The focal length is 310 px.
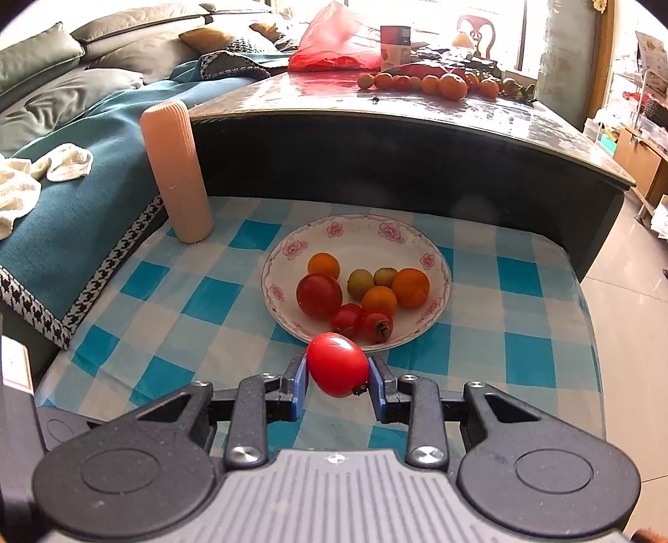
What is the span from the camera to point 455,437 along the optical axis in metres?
0.195

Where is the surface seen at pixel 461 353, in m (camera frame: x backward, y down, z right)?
(-0.270, 0.059, 0.117)

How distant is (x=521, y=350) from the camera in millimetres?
262

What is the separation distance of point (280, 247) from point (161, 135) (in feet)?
0.628

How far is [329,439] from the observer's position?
0.743 ft

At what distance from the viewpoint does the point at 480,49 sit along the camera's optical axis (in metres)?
2.409

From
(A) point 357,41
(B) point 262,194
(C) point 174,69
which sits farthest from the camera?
(C) point 174,69

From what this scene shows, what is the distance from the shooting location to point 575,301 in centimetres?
29.3

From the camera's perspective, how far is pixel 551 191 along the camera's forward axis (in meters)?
0.311

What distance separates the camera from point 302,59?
0.632 m

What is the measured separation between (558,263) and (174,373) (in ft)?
1.543

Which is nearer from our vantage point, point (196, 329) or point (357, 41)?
point (196, 329)

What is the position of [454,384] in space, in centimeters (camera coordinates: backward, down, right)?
(-25.0, 8.3, 10.4)

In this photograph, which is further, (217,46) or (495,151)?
(217,46)

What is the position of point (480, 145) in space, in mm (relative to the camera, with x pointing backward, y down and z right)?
(-301, -165, 165)

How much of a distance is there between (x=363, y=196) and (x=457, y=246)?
0.143 meters

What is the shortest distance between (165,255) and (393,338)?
31.7 centimetres

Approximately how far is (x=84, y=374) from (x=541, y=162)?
577mm

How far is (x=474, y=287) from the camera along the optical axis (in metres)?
0.320

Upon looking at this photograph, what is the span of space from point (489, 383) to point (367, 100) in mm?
358

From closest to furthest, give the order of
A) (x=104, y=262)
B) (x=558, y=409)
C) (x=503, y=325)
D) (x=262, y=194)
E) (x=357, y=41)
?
(x=558, y=409), (x=503, y=325), (x=104, y=262), (x=262, y=194), (x=357, y=41)

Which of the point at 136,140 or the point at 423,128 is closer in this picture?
the point at 423,128

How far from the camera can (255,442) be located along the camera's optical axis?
6.2cm
